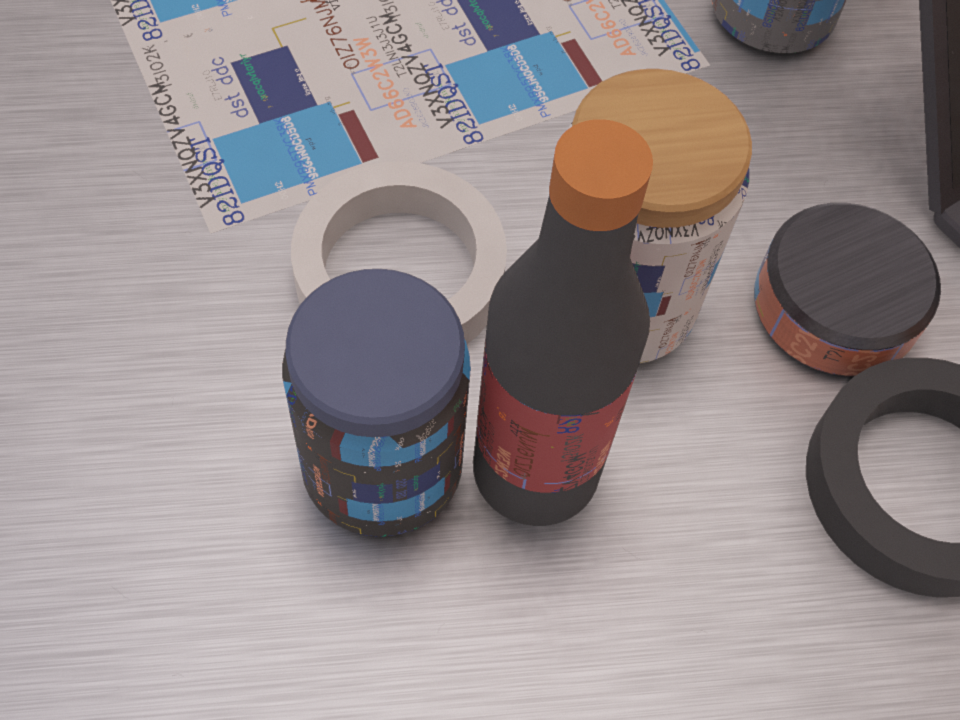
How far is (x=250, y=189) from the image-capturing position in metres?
0.639

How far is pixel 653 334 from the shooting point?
56.9 cm

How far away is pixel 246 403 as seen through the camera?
57.9 centimetres

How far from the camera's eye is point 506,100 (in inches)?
26.60

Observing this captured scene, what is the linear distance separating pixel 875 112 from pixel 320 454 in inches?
15.40

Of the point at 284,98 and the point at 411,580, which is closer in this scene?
the point at 411,580

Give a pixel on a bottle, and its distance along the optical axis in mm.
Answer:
(565, 333), 419 mm

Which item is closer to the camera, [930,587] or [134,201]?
[930,587]

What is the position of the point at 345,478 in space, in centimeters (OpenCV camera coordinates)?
(-5.4, 4.8, 49.2)

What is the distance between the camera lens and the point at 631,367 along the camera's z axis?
44.3cm

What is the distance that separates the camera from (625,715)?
1.698ft

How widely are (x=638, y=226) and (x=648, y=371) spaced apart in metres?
0.117

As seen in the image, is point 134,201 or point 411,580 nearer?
point 411,580

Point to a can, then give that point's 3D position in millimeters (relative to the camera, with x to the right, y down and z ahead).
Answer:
[846,288], at (176, -34, 585)

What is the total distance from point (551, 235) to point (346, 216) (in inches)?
9.70

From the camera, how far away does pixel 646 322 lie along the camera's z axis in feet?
1.455

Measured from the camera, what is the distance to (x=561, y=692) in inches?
20.51

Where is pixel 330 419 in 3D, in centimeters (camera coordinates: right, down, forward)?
(-5.6, 2.2, 45.5)

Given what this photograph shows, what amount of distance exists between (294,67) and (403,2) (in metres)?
0.079
